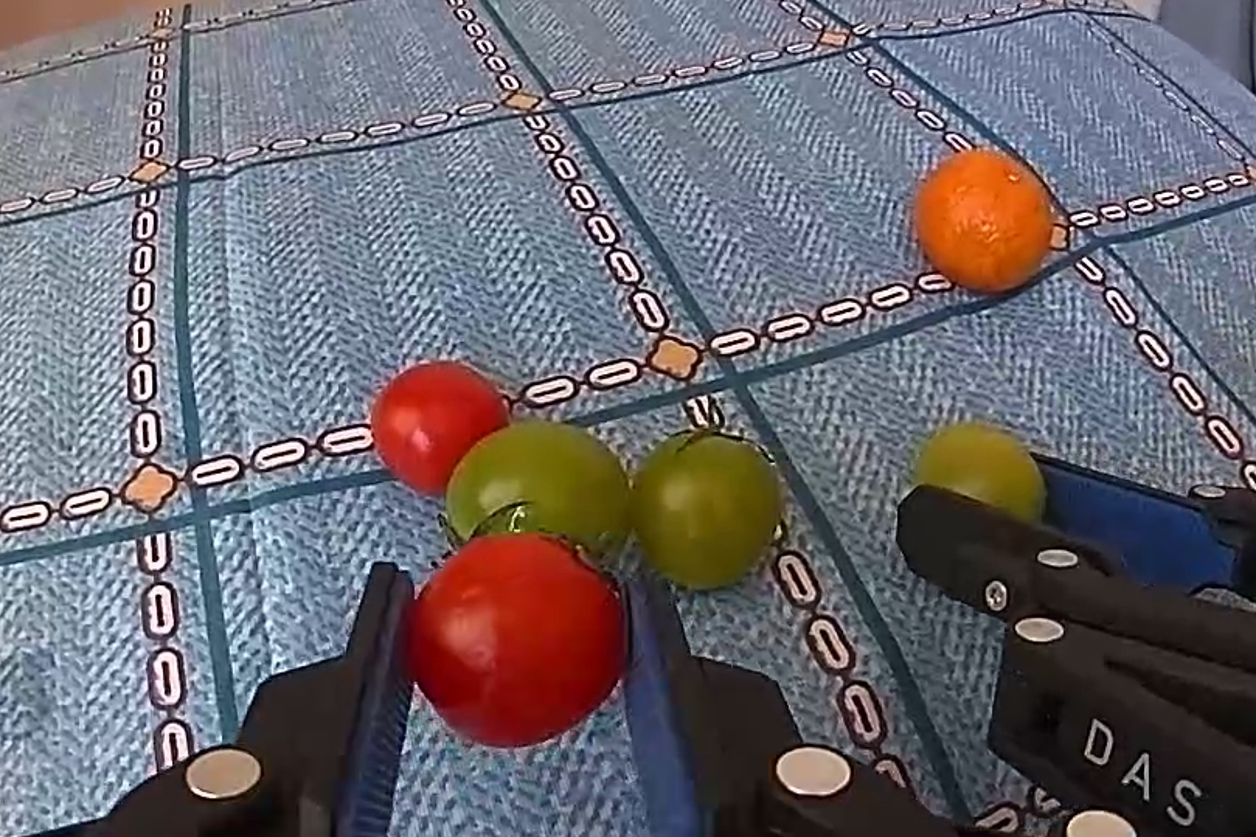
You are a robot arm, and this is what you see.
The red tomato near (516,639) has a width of 2.5 centimetres.
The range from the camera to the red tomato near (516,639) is 10.6 centimetres.
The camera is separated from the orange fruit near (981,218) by 22.1 centimetres.
